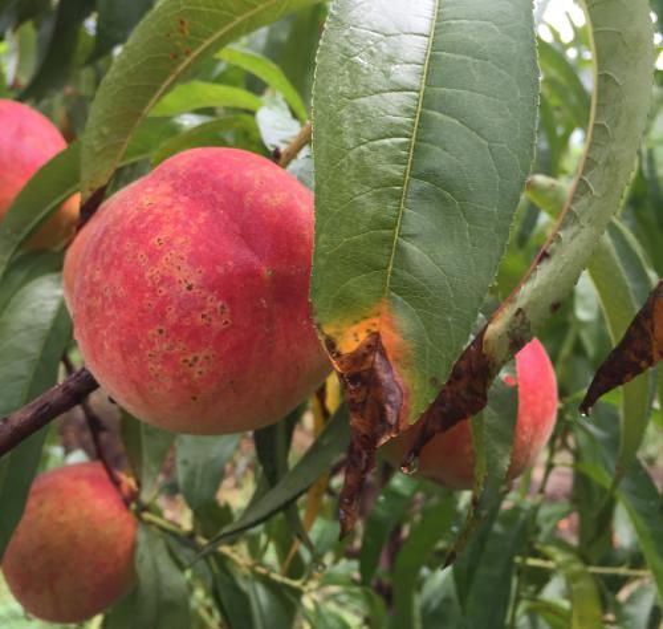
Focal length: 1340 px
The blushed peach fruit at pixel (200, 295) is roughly 7 cm across.
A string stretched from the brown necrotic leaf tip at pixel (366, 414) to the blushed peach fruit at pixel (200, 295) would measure 7 cm.
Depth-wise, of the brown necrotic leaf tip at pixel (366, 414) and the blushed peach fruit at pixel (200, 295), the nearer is the brown necrotic leaf tip.
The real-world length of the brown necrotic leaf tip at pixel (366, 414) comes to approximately 4 cm.
